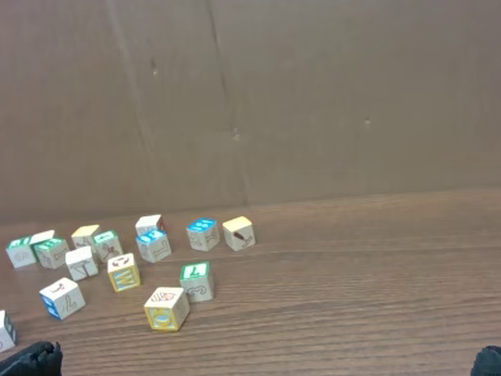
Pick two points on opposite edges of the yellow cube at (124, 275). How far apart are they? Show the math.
Actual span ≈ 4.1 cm
Edges: (118, 256), (128, 288)
Span in the image = √((128 − 118)² + (288 − 256)²) = 34 px
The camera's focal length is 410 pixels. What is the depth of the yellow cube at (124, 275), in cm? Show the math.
Distance from the camera = focal length × actual span / span in the image = 410 × 4.1 / 34 = 49.4 cm
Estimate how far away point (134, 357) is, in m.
0.375
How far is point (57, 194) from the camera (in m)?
0.715
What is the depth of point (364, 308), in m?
0.390
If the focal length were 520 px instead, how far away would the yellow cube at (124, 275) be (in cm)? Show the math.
Distance from the camera = focal length × actual span / span in the image = 520 × 4.1 / 34 = 62.7 cm
